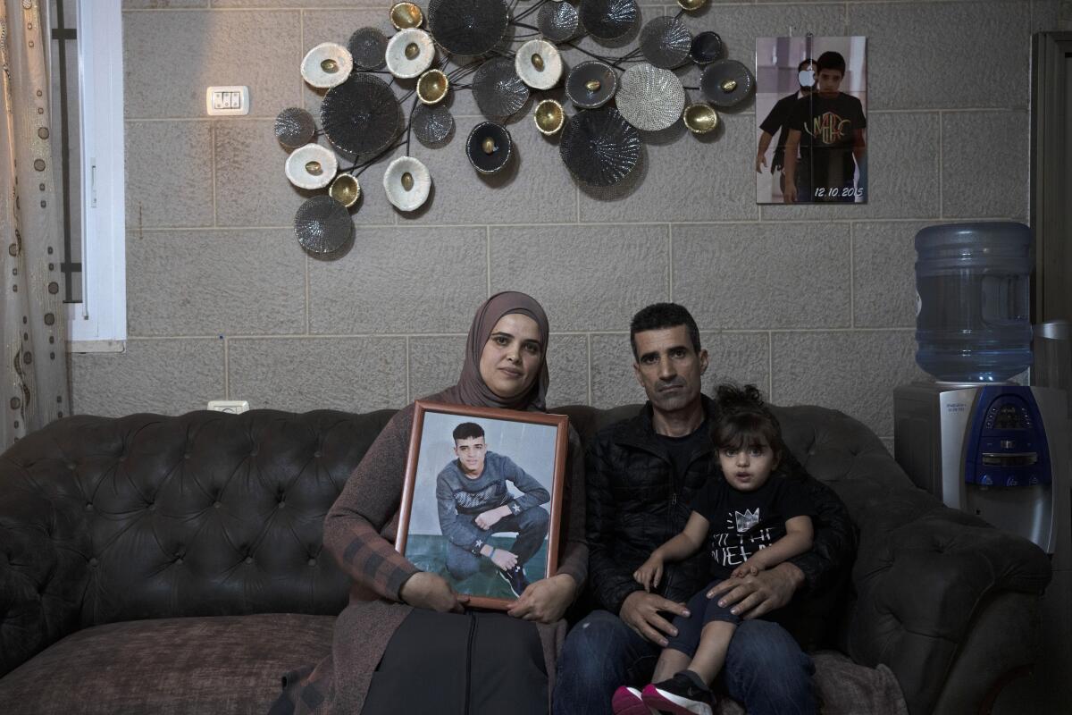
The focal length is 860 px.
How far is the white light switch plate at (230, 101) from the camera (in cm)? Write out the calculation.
Opposite edges: (205, 101), (249, 101)
Real size ≈ 14.6 cm
Apparent size = 249 - 205 = 44 px
Depth = focal length · real size / apparent size = 860 · 14.6 / 44 = 285.4 cm
